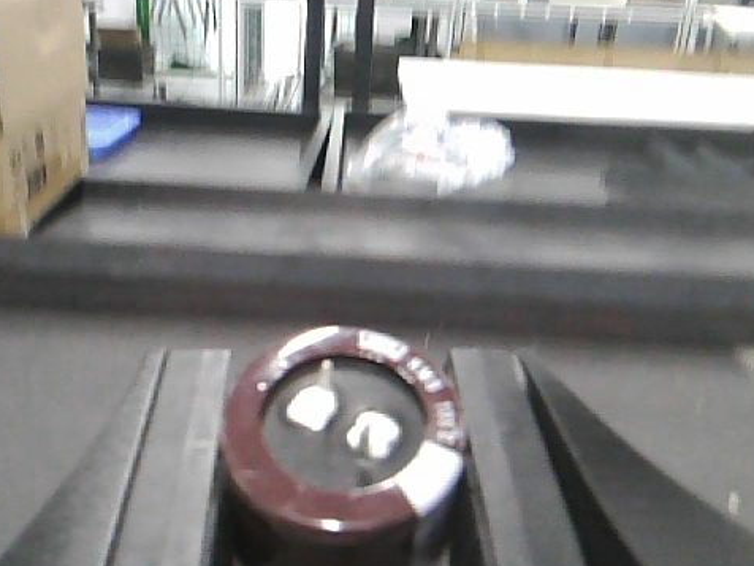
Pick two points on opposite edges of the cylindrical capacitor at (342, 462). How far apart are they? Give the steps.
True span ≈ 2.6 cm
Edge pixels: (225, 462), (461, 462)
Span in pixels = 461 - 225 = 236 px
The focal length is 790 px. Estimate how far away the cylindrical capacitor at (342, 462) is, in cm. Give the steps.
Distance = focal length * true span / span in pixels = 790 * 2.6 / 236 = 8.7 cm
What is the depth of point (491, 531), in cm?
7.8
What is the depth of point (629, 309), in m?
0.746
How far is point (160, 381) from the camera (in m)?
0.098
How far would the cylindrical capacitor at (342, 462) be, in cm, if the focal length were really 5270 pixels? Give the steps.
Distance = focal length * true span / span in pixels = 5270 * 2.6 / 236 = 58.1 cm
